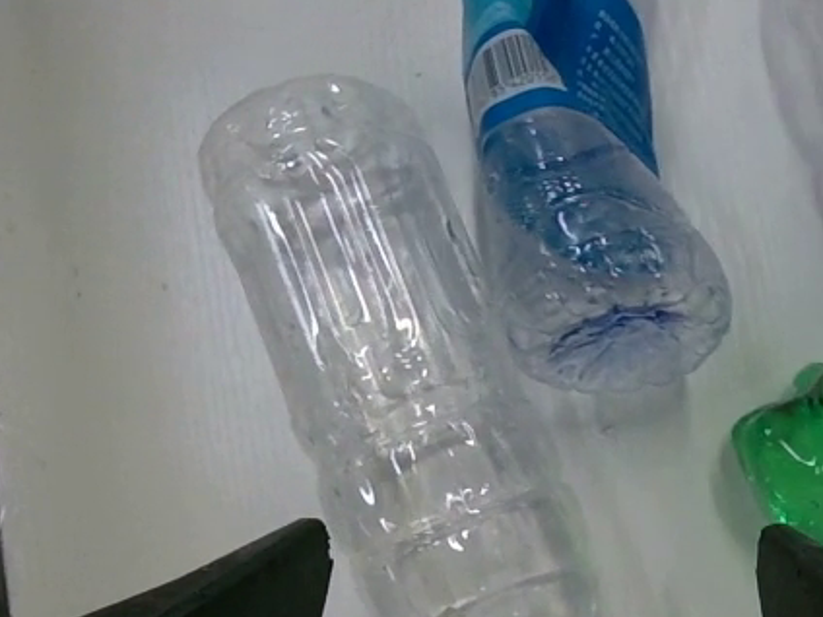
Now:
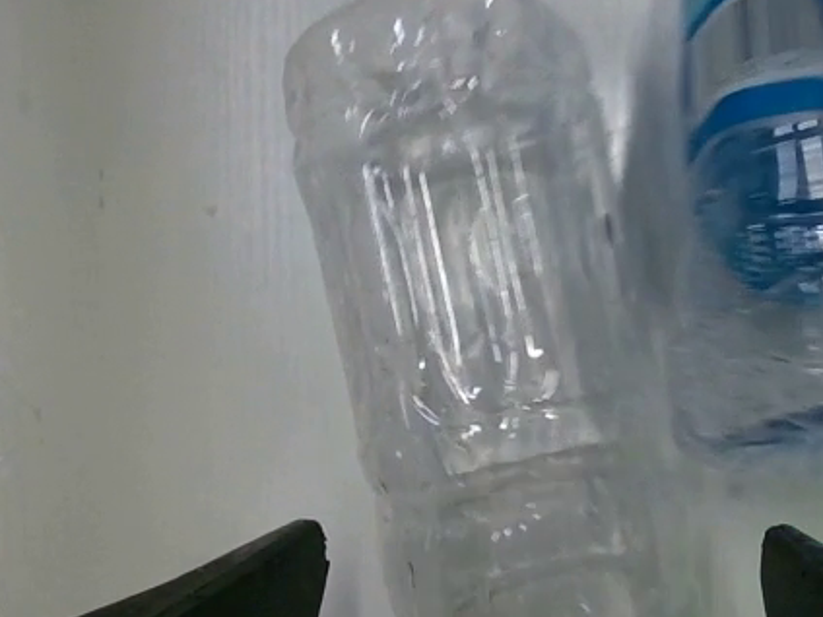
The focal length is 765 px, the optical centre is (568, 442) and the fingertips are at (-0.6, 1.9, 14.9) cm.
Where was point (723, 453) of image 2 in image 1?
[560, 370]
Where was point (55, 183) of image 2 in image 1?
[40, 284]
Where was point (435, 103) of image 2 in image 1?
[304, 160]
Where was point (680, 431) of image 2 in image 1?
[514, 354]
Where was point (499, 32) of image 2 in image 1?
[342, 105]
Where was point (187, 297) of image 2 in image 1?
[152, 354]
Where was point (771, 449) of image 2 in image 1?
[592, 360]
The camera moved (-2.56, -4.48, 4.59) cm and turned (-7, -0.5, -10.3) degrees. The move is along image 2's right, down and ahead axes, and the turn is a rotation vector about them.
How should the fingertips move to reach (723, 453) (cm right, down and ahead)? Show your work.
Same point in image 1: (560, 370)
Lens distortion: small
Corrected for the turn = (560, 370) rotated by (7, 0.5, 10.3) degrees = (588, 275)
Parallax in y = 275 − 453 = -178 px
Pixels from centre = 275 − 442 = -167 px
Depth = (focal length × move down − pixels from centre × move ahead) / parallax = (765 × (-4.48) − (-167) × 4.59) / (-178) = (-3427.2 − (-766.53)) / (-178) = -2660.67 / (-178) = 14.9 cm
Right of the camera = (x − centre x) × depth / focal length = (723 − 568) × 14.9 / 765 = 3.0 cm
Down from the camera = (y − centre y) × depth / focal length = (453 − 442) × 14.9 / 765 = 0.2 cm
From the fingertips = (right, down, depth) − fingertips = (3.0, 0.2, 14.9) − (-0.6, 1.9, 14.9) = (3.6, -1.7, 0.0) cm
Between the fingers? maybe
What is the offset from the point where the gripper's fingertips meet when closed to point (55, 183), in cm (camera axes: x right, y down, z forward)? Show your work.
Same point in image 1: (40, 284)
Lens distortion: small
Corrected for the turn = (40, 284) rotated by (7, 0.5, 10.3) degrees = (75, 89)
Parallax in y = 89 − 183 = -94 px
Pixels from centre = 89 − 442 = -353 px
Depth = (focal length × move down − pixels from centre × move ahead) / parallax = (765 × (-4.48) − (-353) × 4.59) / (-94) = (-3427.2 − (-1620.27)) / (-94) = -1806.93 / (-94) = 19.2 cm
Right of the camera ≈ -13.1 cm
Down from the camera ≈ -6.6 cm
From the fingertips = (right, down, depth) − fingertips = (-13.1, -6.6, 19.2) − (-0.6, 1.9, 14.9) = (-12.5, -8.5, 4.3) cm
Between the fingers? no
